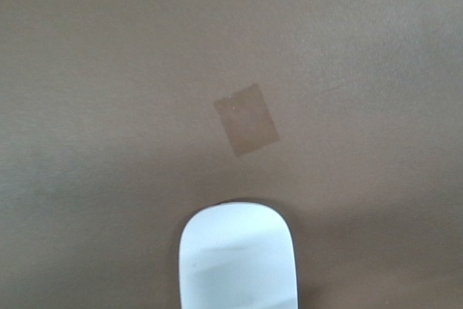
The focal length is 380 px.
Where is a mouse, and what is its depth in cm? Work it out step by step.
Location: (237, 263)
Edges: (180, 303), (298, 297)
Apparent size = √((298 − 180)² + (303 − 297)²) = 118 px
Real size ≈ 5.9 cm
Depth = focal length × real size ÷ apparent size = 380 × 5.9 ÷ 118 = 19.0 cm
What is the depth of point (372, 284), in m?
0.206
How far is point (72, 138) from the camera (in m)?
0.187
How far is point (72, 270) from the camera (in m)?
0.201
